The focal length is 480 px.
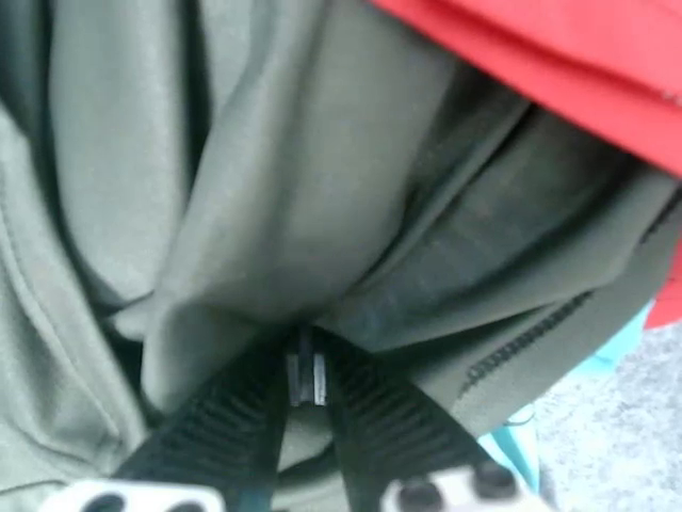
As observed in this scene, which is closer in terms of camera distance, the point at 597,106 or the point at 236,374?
the point at 597,106

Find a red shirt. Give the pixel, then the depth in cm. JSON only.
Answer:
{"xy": [554, 64], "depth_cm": 6.7}

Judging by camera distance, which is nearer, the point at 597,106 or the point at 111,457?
the point at 597,106

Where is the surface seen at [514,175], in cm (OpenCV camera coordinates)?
(3.6, -1.7, 10.0)

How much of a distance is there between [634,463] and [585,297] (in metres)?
0.12

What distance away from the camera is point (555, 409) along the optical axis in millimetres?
165

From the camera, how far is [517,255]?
0.337ft

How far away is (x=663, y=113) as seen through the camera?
7.1 centimetres

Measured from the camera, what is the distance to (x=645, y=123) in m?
0.07

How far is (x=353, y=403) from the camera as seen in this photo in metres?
0.10

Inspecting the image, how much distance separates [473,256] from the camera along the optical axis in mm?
105

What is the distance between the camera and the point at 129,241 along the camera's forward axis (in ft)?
0.31

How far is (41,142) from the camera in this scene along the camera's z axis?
89 mm

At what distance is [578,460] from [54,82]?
196 mm

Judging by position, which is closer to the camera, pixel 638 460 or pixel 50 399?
pixel 50 399

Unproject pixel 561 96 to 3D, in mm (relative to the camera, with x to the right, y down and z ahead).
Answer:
(32, -23, 69)

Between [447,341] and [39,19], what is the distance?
0.339 ft

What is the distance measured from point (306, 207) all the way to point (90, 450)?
84 millimetres
